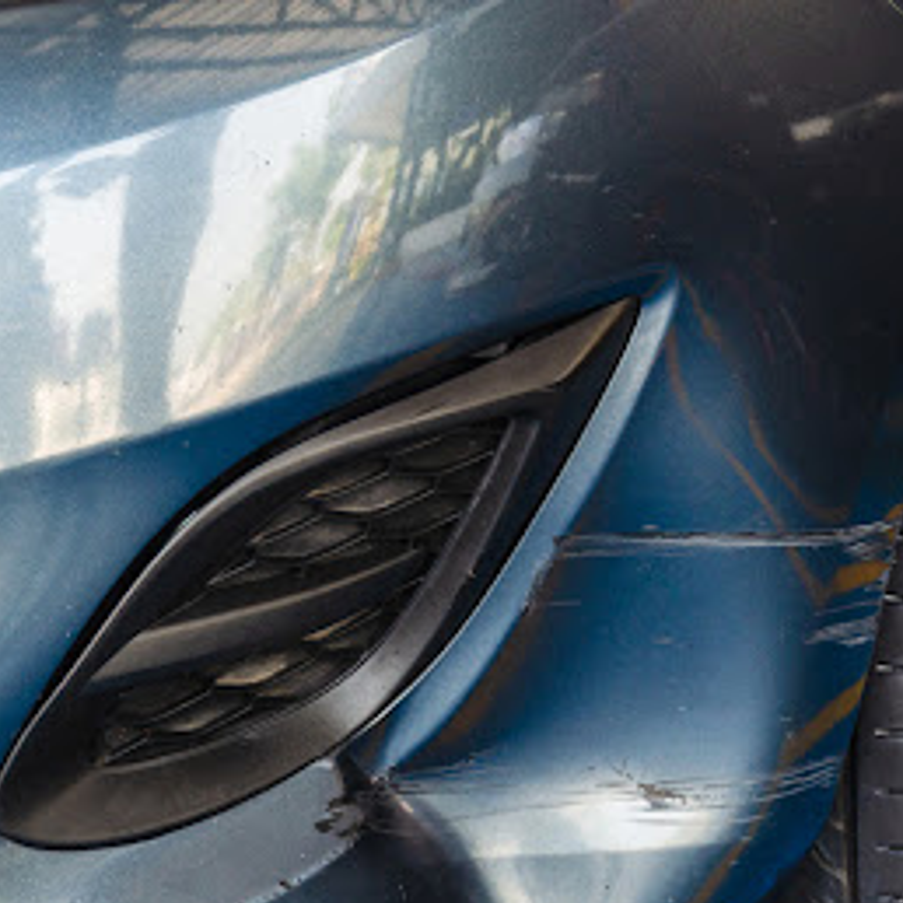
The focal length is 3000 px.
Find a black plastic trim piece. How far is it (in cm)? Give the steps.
Pixel: (334, 715)
Endpoints: (12, 834), (635, 316)
Size in the image = √((635 - 12)² + (834 - 316)²) = 810 px
Real size ≈ 33.8 cm
Distance = focal length · real size / size in the image = 3000 · 33.8 / 810 = 125.2 cm
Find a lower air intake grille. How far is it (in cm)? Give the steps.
Pixel: (299, 593)
Endpoints: (19, 838), (628, 313)
Size in the image = √((628 - 19)² + (838 - 313)²) = 804 px
Real size ≈ 33.8 cm
Distance = focal length · real size / size in the image = 3000 · 33.8 / 804 = 126.1 cm
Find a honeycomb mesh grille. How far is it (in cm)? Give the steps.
Pixel: (295, 561)
Endpoints: (99, 764), (505, 421)
Size in the image = √((505 - 99)² + (764 - 421)²) = 531 px
Real size ≈ 22.5 cm
Distance = focal length · real size / size in the image = 3000 · 22.5 / 531 = 127.1 cm
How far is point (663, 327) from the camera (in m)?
1.245
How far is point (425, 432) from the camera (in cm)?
122.6
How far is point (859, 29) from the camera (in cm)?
125.5
